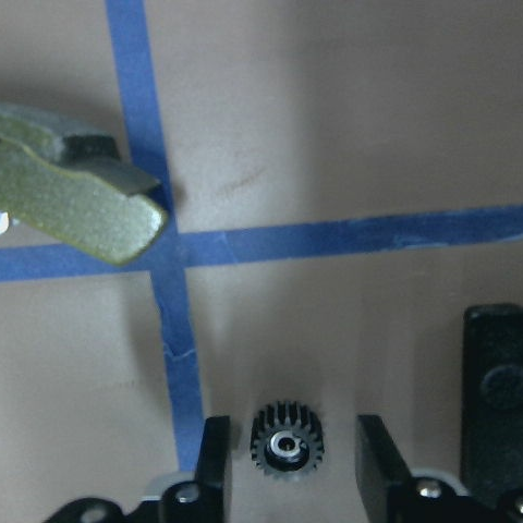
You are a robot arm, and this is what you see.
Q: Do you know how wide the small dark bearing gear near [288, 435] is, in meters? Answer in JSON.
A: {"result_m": 0.021}
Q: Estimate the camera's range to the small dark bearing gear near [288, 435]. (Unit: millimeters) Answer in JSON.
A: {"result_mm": 152}
